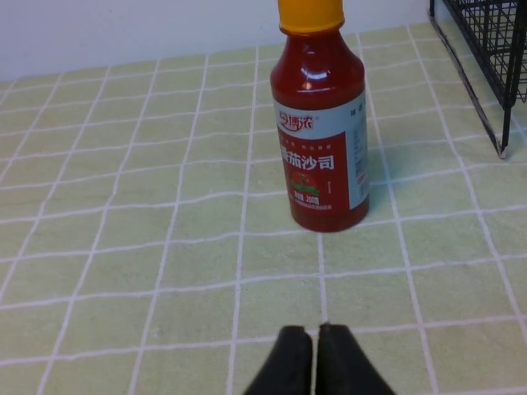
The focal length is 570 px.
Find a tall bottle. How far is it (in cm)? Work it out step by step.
Location: (320, 73)
Edge pixels: (276, 113), (366, 109)
Apparent span = √((366 − 276)² + (113 − 109)²) = 90 px
True span ≈ 4.8 cm
Depth = focal length × true span ÷ apparent span = 570 × 4.8 ÷ 90 = 30.4 cm
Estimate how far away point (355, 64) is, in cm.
29.3
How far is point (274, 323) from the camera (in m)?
0.300
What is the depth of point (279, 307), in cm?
30.8
